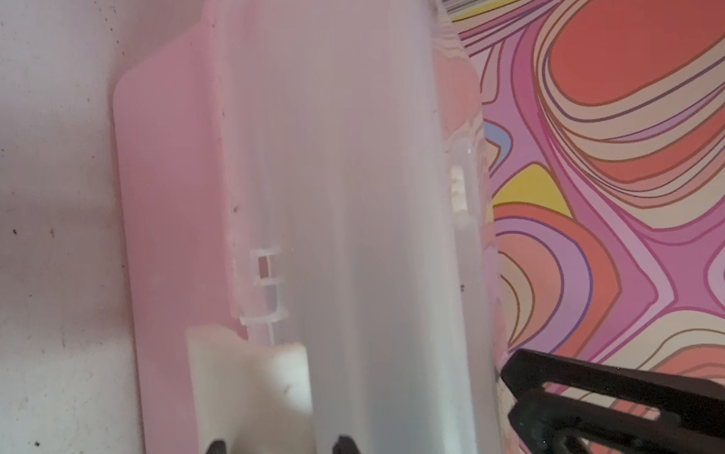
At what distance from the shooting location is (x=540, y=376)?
7.31 inches

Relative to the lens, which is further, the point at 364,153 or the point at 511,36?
the point at 511,36

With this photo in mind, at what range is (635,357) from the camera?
2.223 ft

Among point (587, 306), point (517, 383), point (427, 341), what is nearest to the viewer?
point (427, 341)

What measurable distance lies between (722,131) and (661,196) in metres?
0.099

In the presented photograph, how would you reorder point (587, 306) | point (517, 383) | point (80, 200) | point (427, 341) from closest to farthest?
point (427, 341)
point (80, 200)
point (517, 383)
point (587, 306)

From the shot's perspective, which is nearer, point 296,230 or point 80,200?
point 296,230

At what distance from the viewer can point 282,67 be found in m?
0.122

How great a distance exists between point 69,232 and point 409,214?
12.6cm

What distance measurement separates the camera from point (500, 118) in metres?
0.757

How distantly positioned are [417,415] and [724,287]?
692 millimetres

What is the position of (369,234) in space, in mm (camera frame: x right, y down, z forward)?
(1, 2, 119)

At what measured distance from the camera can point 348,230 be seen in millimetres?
120

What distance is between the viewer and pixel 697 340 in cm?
65.4

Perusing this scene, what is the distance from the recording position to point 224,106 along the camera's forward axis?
0.401ft

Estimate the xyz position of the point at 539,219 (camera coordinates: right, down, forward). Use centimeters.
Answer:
(27.1, -1.0, 72.9)

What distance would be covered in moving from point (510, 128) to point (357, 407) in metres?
0.704

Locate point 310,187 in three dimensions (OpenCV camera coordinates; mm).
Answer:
(-16, -11, 121)

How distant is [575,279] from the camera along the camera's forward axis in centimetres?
70.7

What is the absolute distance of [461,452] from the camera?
118mm

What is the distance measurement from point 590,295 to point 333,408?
2.206ft

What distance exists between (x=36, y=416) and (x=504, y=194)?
72.3 centimetres

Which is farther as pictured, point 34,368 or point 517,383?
point 517,383
